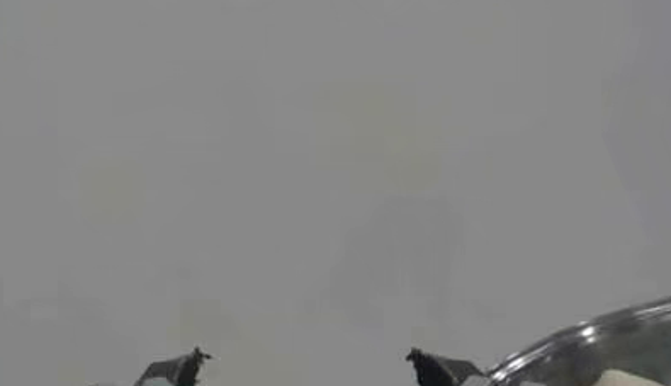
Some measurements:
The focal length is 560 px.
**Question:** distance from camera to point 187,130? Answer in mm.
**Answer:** 662 mm

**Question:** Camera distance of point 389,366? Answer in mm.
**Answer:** 666 mm

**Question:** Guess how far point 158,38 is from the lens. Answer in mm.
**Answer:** 667 mm

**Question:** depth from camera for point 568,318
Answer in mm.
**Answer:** 687 mm

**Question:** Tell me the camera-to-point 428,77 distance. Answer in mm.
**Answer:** 703 mm

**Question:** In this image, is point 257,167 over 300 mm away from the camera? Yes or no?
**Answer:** Yes

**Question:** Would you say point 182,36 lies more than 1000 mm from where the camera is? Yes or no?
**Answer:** No

